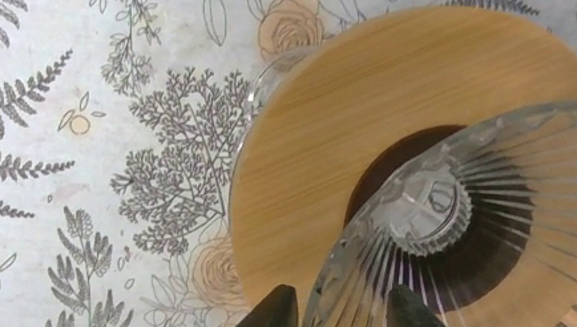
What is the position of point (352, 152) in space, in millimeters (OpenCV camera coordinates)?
(17, -3, 154)

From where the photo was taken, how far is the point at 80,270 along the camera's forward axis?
253mm

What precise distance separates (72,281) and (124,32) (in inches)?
4.24

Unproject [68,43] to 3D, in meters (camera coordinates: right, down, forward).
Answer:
(-0.081, -0.044, 0.229)

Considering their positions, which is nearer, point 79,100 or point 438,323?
point 438,323

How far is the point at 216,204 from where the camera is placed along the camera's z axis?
0.831 feet

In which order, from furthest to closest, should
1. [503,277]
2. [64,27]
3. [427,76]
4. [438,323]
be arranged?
[64,27], [503,277], [427,76], [438,323]

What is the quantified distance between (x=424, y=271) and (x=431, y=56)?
0.218ft

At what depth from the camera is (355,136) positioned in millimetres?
153

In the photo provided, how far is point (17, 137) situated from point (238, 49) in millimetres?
92

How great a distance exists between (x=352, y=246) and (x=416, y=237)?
25 millimetres

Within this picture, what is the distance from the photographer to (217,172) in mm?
250

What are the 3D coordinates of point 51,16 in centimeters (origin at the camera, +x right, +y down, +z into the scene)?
(-8.6, -5.3, 22.6)

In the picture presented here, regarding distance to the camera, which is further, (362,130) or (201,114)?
(201,114)

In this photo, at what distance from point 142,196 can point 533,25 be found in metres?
0.17

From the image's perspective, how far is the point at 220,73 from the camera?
0.24 metres

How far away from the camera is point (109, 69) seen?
0.765ft

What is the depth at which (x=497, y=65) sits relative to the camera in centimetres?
15.3

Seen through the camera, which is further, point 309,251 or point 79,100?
point 79,100

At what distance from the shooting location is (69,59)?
231 millimetres

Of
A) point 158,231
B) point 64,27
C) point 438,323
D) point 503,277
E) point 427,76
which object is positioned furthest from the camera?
point 158,231

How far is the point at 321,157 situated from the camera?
0.503 ft

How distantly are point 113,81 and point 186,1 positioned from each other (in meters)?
0.04
